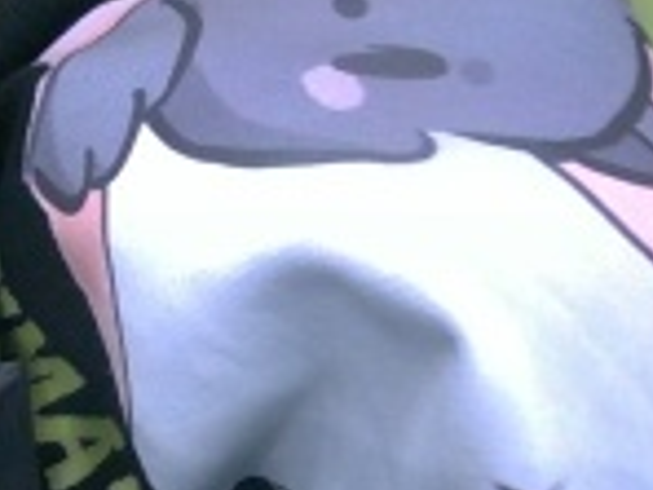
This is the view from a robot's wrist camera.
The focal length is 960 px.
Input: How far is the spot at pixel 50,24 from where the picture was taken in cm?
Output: 12.2 centimetres
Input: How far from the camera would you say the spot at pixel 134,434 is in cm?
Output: 9.5 centimetres
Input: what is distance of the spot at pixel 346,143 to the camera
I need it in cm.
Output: 7.9 centimetres
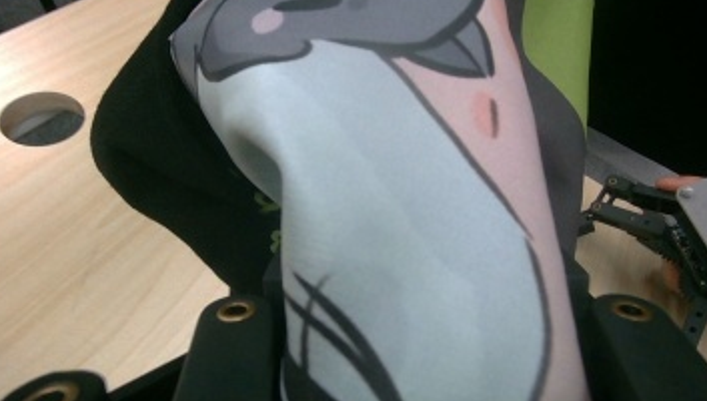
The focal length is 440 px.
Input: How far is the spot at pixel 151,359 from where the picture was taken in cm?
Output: 23.6 centimetres
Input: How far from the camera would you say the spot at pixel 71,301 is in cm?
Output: 24.4 centimetres
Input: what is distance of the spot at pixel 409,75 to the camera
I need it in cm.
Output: 6.6 centimetres
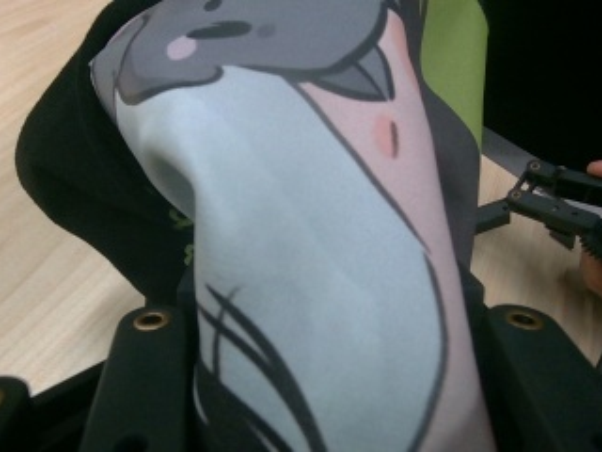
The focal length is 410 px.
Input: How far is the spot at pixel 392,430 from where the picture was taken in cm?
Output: 5.6 centimetres
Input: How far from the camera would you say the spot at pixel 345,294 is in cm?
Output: 6.1 centimetres
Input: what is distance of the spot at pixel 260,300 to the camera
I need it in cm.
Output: 6.1 centimetres
